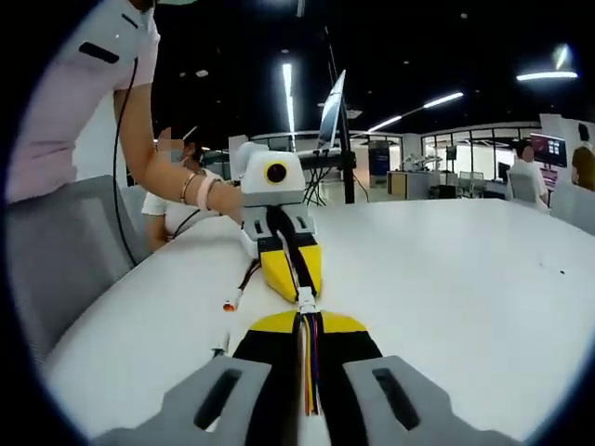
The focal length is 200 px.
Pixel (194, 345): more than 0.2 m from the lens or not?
No.
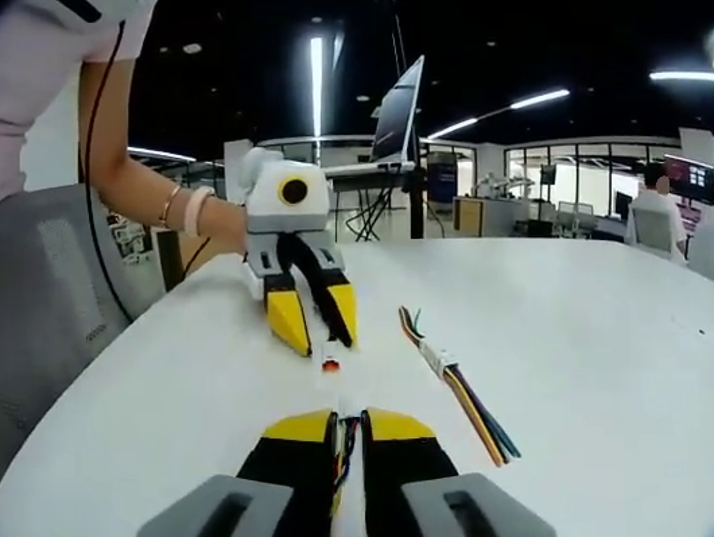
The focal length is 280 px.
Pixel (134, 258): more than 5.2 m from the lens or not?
No.
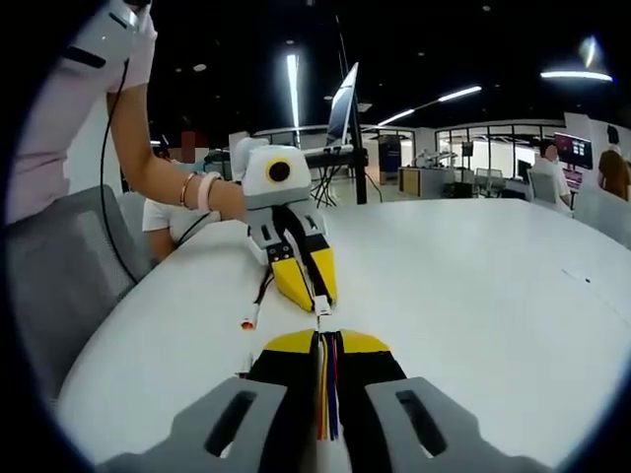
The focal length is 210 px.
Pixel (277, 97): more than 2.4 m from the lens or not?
Yes.
